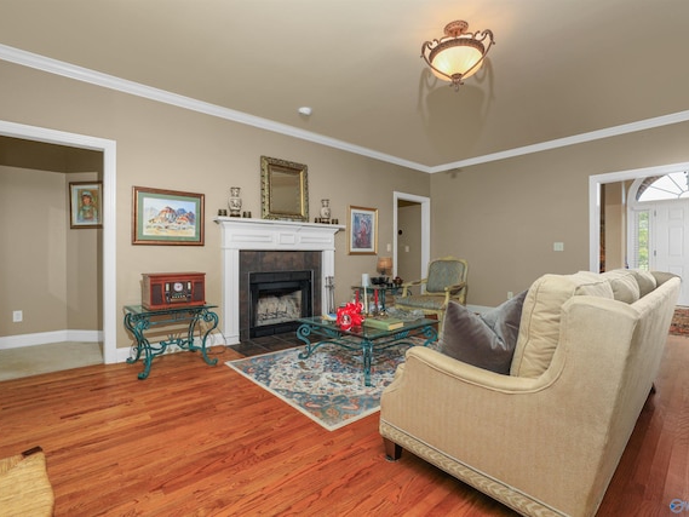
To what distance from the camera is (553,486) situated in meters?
1.20

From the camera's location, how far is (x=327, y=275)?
184 inches

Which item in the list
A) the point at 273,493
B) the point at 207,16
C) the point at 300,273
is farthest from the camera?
the point at 300,273

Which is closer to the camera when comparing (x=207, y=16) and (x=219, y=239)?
(x=207, y=16)

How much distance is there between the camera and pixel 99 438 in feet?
6.18

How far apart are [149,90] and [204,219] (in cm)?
135

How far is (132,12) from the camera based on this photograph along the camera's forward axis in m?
2.27

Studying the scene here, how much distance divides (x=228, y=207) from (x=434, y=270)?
3.20m

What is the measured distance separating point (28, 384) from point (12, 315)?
1614 mm

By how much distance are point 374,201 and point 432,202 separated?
1.54m

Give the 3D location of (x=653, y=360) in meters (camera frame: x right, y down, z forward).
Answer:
(1.69, 0.56, 1.94)

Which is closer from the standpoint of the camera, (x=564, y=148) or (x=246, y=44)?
(x=246, y=44)

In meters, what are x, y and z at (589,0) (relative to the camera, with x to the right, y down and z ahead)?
(1.57, -1.66, 2.24)

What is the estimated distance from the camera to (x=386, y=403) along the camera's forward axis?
1.70 m

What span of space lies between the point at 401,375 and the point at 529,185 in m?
4.73

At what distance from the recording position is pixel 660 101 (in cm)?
371

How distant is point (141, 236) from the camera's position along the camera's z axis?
128 inches

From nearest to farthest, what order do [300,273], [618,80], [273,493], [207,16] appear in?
[273,493] < [207,16] < [618,80] < [300,273]

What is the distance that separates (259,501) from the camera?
1435 mm

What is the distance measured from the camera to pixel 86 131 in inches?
117

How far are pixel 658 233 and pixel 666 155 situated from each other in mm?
3714

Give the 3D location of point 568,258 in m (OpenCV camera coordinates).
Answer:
(3.15, 0.00, 4.92)
